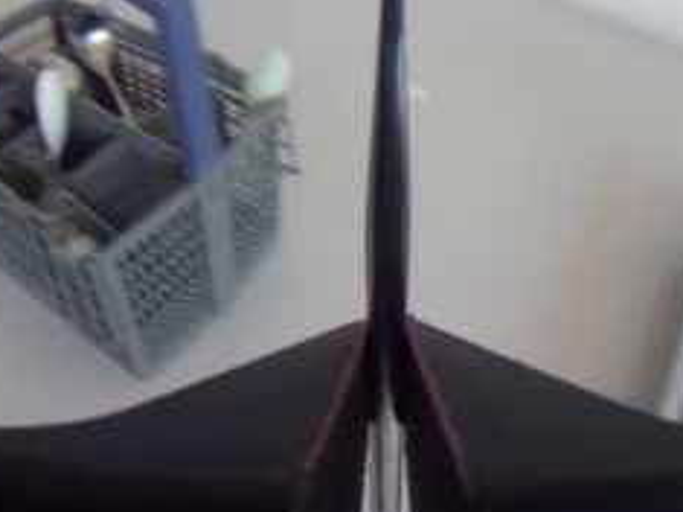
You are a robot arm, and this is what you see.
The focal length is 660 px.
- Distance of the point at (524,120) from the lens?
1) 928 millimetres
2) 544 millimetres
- 2)
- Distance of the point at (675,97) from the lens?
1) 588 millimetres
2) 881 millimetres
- 1)
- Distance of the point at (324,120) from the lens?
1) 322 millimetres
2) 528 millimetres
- 2)
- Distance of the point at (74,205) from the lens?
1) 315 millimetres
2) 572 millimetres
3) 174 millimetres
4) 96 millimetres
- 1)
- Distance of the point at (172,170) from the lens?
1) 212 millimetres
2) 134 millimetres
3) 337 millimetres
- 3)
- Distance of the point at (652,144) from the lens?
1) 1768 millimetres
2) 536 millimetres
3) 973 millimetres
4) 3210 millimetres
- 2)
